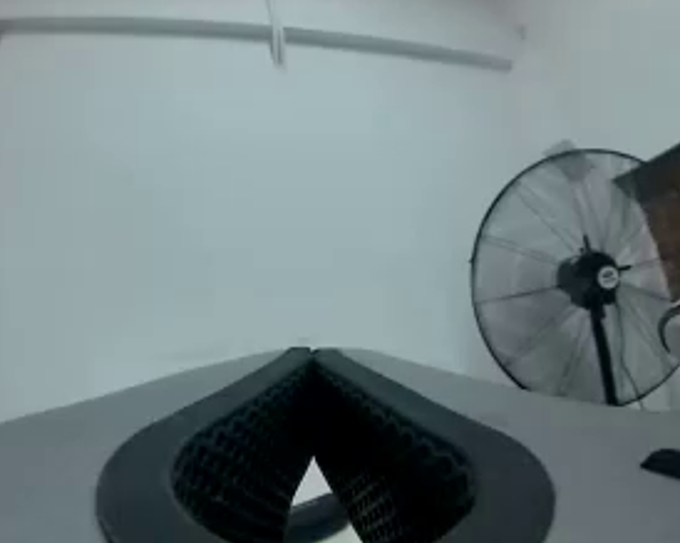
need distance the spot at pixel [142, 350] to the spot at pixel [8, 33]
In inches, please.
51.7 in
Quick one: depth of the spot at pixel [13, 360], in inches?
31.5 in
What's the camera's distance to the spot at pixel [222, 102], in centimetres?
116.6 cm
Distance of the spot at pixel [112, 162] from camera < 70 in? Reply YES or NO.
YES
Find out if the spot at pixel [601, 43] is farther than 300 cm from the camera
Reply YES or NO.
NO
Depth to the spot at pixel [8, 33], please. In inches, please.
35.9 in
